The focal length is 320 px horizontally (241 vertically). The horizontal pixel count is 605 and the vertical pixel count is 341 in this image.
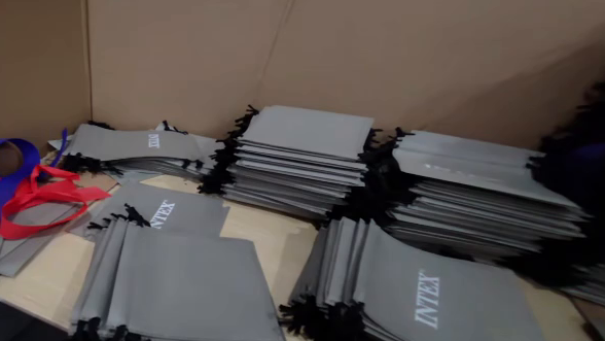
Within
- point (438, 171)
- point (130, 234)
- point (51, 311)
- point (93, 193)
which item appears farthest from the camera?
point (438, 171)

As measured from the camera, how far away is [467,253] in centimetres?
55.7

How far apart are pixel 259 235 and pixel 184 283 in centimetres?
17.2

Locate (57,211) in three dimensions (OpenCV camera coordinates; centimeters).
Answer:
(-33.1, 7.5, 37.1)

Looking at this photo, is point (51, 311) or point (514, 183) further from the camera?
point (514, 183)

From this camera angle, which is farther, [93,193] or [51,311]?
[93,193]

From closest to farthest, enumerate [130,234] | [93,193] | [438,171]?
[130,234] < [93,193] < [438,171]

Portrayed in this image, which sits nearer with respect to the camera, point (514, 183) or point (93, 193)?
point (93, 193)

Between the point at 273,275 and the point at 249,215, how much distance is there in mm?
143

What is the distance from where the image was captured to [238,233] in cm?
47.7

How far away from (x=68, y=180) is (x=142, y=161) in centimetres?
14.7

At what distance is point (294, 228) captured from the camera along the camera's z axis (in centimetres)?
53.9

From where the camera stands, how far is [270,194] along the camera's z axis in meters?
0.524

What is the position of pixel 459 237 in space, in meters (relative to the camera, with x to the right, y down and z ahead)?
(0.198, 0.122, 0.545)

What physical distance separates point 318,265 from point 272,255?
0.258 ft

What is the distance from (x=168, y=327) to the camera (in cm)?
27.6

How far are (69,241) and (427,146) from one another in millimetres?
575

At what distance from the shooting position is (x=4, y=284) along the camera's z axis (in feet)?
0.842

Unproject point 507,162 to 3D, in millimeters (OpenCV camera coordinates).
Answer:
(282, -13, 632)

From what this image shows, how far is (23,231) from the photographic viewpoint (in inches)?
12.42

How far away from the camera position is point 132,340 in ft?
0.818

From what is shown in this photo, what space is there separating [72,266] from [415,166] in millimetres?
506

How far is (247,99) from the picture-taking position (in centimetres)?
71.7
